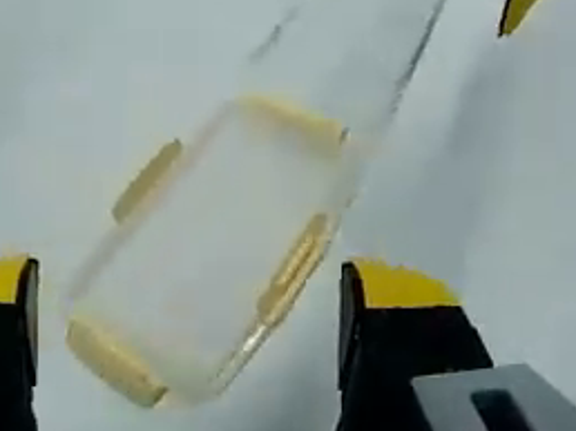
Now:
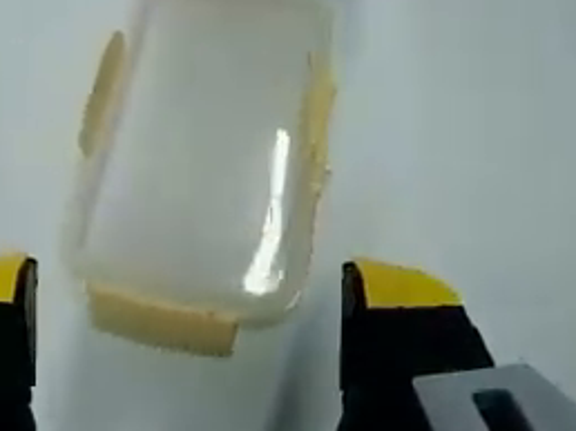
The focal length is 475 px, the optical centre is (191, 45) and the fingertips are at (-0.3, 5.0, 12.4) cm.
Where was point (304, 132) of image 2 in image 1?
[285, 268]
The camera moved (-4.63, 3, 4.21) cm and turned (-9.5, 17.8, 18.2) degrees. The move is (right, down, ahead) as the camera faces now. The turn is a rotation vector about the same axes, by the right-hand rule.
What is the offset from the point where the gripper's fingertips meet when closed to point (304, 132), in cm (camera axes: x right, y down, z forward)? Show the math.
Same point in image 1: (285, 268)
Lens distortion: too large to triangulate
Depth ≈ 21.8 cm
Right of the camera ≈ 5.4 cm
Down from the camera ≈ 4.1 cm
From the fingertips = (right, down, depth) - fingertips = (5.4, 4.1, 21.8) - (-0.3, 5.0, 12.4) = (5.7, -0.9, 9.4) cm
Between the fingers? no
